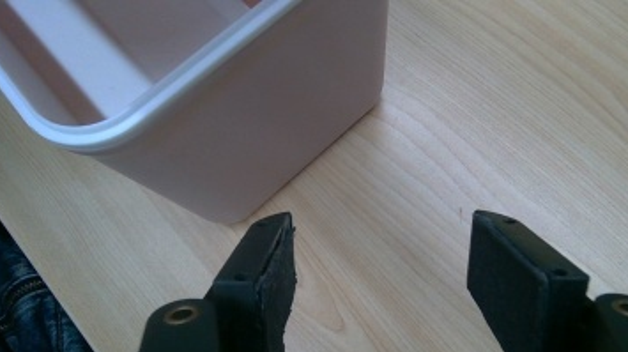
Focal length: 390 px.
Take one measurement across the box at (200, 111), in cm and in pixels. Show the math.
Real span: about 16.9 cm
Endpoints: (18, 111), (367, 111)
Span in the image = 367 - 18 = 349 px
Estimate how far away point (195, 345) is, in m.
0.060
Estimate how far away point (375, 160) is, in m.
0.247
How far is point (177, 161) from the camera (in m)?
0.149
